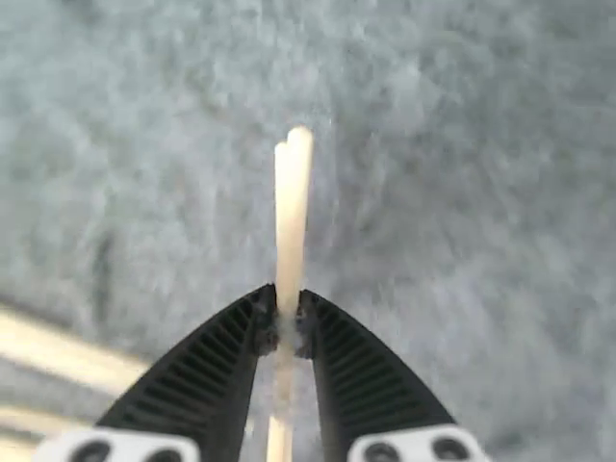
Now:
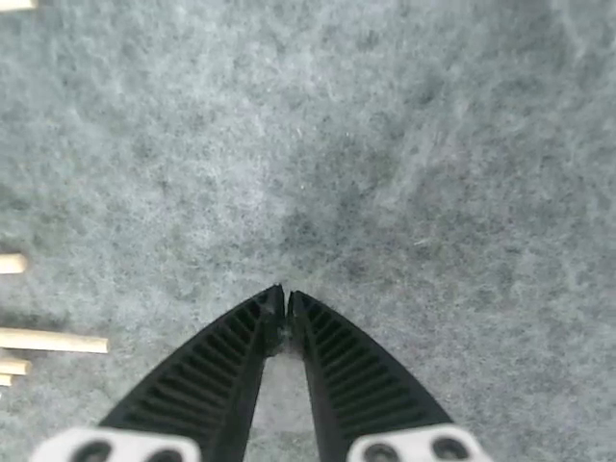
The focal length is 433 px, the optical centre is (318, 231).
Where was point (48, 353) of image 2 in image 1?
out of view
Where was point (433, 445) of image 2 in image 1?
on the gripper
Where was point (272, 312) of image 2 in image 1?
on the gripper
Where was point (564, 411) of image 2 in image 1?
out of view
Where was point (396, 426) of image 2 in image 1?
on the gripper
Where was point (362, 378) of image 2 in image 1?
on the gripper
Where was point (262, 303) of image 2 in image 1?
on the gripper
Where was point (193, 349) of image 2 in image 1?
on the gripper
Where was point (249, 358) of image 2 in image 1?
on the gripper
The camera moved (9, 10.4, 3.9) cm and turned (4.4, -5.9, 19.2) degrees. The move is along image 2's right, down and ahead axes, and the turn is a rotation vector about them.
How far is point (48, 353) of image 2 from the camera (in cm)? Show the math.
Match in image 1: out of view, so can't triangulate
Estimated depth ≈ 14.0 cm
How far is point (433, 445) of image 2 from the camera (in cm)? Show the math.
Match in image 1: it moves with the camera, so can't triangulate
Estimated depth ≈ 7.4 cm
